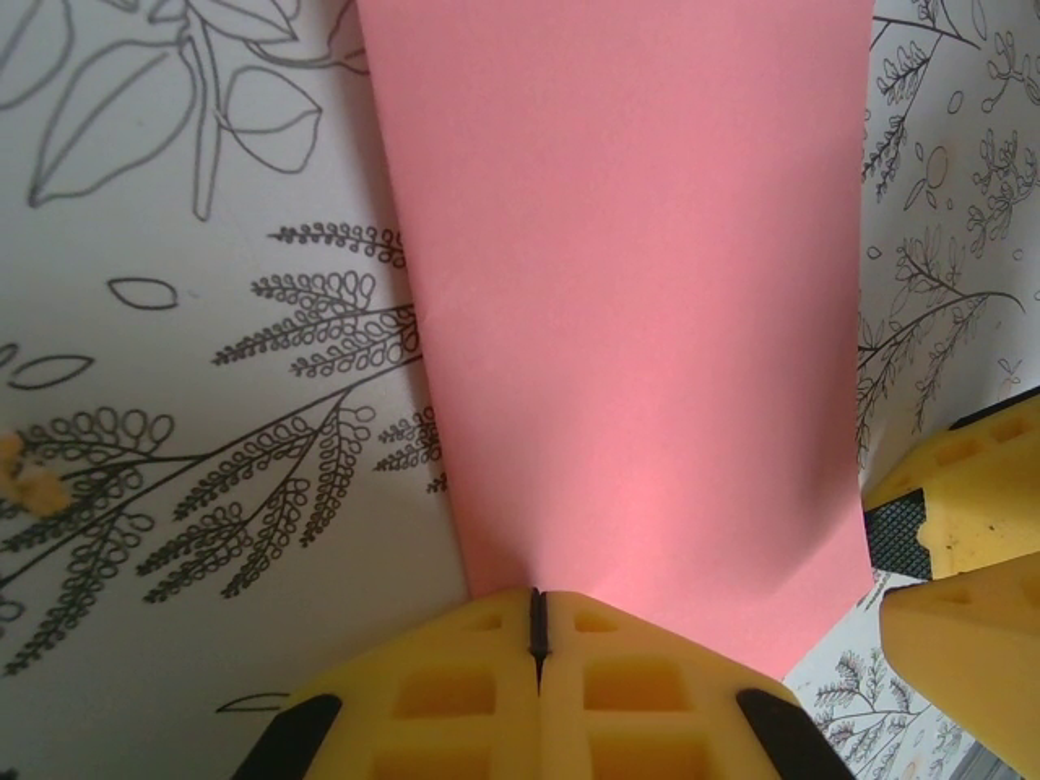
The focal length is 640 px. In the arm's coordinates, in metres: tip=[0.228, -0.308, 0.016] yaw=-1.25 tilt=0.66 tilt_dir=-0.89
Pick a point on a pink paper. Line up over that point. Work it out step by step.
Pink paper: pixel (626, 177)
Going straight down, the gripper lands at: (530, 617)
Error right in the picture ≈ 0.014 m
Error up in the picture ≈ 0.063 m
Picture right, in the arm's axes = (cos(yaw), sin(yaw)) = (cos(-1.25), sin(-1.25)) = (0.315, -0.949)
Picture up, in the arm's axes = (-sin(yaw), cos(yaw)) = (0.949, 0.315)
Move = error right × picture right + error up × picture up = 0.014 × (0.315, -0.949) + 0.063 × (0.949, 0.315) = (0.064, 0.007) m
New position = tip + move = (0.228, -0.308) + (0.064, 0.007) = (0.292, -0.301) m
Length of the move = √(0.064² + 0.007²) = 0.064 m
Lined up before moving (within 0.02 m)? 0.064 ≥ 0.02, so no
